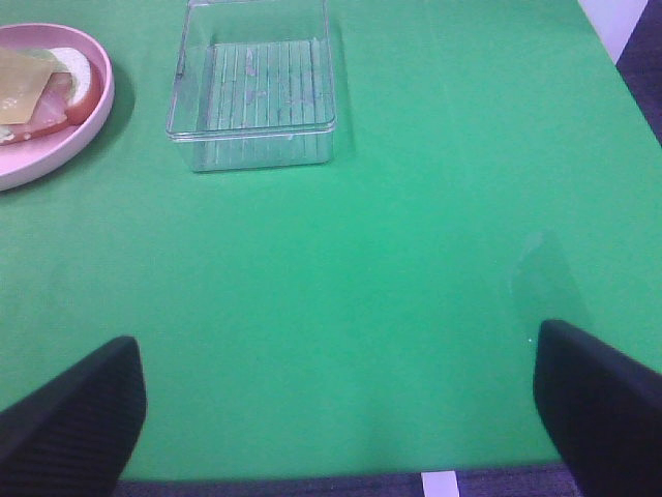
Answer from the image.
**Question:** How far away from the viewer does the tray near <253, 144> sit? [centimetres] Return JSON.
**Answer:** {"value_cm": 41.2}

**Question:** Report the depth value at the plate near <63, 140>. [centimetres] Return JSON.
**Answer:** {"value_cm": 45.0}

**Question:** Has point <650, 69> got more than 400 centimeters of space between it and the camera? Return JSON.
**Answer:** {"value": false}

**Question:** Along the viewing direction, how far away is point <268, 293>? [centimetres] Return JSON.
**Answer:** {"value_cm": 37.0}

